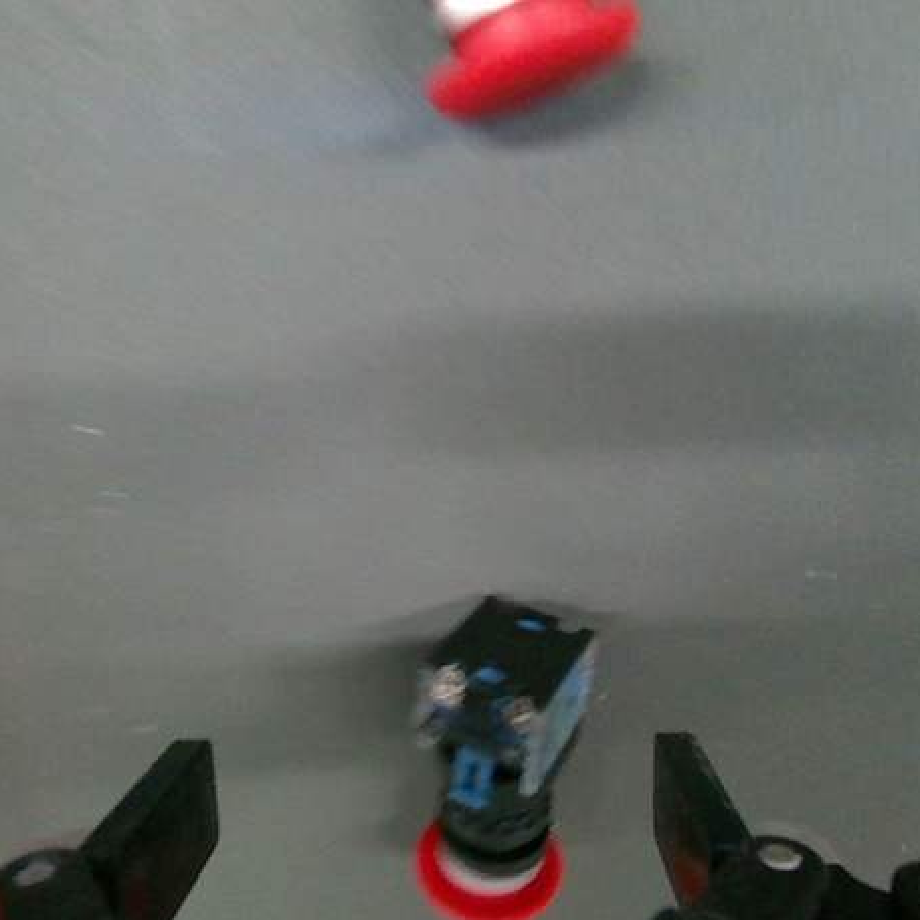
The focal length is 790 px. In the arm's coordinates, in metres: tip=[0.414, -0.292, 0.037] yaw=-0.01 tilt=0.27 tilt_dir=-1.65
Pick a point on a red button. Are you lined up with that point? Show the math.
Red button: at (506, 710)
Going straight down, the gripper lands at: (442, 751)
Offset right in the picture ≈ 0.015 m
Offset up in the picture ≈ 0.015 m
Picture right, in the arm's axes = (cos(yaw), sin(yaw)) = (cos(-0.01), sin(-0.01)) = (1.000, -0.010)
Picture up, in the arm's axes = (-sin(yaw), cos(yaw)) = (0.010, 1.000)
Move = offset right × picture right + offset up × picture up = 0.015 × (1.000, -0.010) + 0.015 × (0.010, 1.000) = (0.015, 0.015) m
Target = tip + move = (0.414, -0.292) + (0.015, 0.015) = (0.429, -0.277) m
Distance to move = √(0.015² + 0.015²) = 0.021 m
Lined up (within 0.02 m)? 0.021 ≥ 0.02, so no
